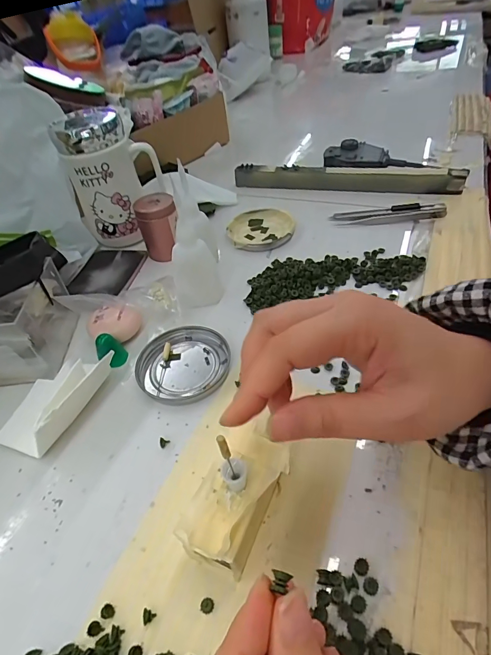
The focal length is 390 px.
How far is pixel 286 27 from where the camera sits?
1.16 m

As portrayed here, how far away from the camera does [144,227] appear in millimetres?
425

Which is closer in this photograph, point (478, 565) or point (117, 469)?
point (478, 565)

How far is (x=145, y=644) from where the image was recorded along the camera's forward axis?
0.20 meters

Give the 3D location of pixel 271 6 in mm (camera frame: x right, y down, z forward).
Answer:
(77, -958, 1151)

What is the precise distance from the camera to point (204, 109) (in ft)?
2.08

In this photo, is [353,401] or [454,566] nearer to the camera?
[353,401]

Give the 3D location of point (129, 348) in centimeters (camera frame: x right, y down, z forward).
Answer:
(-10.8, 2.0, 35.8)

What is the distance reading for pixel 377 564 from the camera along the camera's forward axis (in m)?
0.21

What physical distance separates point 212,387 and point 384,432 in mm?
168

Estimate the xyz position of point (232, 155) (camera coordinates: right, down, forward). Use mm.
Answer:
(-24, -318, 713)

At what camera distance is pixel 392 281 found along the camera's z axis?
37.7 centimetres

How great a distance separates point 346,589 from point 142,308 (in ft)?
0.86

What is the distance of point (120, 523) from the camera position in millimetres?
246

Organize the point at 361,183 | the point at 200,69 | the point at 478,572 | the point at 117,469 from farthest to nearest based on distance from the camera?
1. the point at 200,69
2. the point at 361,183
3. the point at 117,469
4. the point at 478,572

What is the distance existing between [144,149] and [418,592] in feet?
1.51

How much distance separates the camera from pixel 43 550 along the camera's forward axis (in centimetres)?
24.0

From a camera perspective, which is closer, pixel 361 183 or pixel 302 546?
pixel 302 546

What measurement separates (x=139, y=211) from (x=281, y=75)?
0.74m

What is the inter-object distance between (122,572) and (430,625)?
0.553 ft

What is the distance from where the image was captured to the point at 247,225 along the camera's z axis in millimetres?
483

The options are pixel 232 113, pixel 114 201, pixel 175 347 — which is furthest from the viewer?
pixel 232 113

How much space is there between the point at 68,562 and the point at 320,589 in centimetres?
15.0
